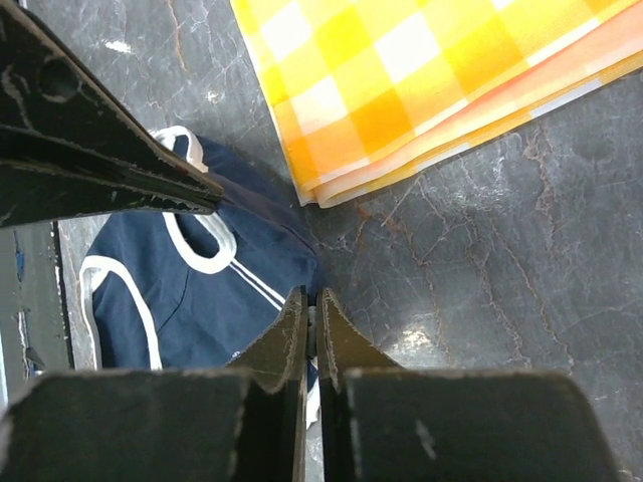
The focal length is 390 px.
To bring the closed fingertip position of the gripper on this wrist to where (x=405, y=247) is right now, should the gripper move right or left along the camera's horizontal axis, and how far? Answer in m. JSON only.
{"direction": "right", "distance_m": 0.045}

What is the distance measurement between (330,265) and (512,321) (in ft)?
0.310

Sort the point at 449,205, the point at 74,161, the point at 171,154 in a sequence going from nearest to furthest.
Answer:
1. the point at 74,161
2. the point at 171,154
3. the point at 449,205

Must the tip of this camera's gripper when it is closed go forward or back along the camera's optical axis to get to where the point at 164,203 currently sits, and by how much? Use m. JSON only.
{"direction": "back", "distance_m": 0.030}

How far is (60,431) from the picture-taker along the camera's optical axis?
3.1cm

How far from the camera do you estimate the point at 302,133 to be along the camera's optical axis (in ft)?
0.691

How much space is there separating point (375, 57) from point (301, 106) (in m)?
0.045

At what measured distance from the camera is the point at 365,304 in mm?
208

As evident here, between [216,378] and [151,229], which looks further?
[151,229]

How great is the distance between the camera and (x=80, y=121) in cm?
8.2

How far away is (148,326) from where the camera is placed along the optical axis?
0.929ft

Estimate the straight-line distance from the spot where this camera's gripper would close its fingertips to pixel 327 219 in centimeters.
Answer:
7.7

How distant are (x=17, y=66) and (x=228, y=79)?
0.656 feet

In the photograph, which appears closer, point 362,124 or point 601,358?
point 601,358

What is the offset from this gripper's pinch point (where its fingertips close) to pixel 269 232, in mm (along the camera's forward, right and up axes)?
(35, -21, 25)

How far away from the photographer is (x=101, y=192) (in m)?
0.097

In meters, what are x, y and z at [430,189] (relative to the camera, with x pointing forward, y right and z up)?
(0.190, 0.054, 0.025)

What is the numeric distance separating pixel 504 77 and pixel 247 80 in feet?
0.487

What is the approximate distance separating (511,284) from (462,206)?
0.041 meters

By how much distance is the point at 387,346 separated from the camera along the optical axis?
0.203 metres

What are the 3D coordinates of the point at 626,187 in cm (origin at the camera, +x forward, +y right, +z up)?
(15.3, 12.0, 2.1)

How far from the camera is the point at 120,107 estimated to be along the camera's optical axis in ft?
0.312

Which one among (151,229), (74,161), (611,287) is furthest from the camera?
(151,229)

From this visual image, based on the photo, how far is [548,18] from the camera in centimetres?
15.8

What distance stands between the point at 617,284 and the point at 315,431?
14.4cm

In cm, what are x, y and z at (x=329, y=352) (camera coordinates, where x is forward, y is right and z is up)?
(8.5, 0.2, -2.4)

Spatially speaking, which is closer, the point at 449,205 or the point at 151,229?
the point at 449,205
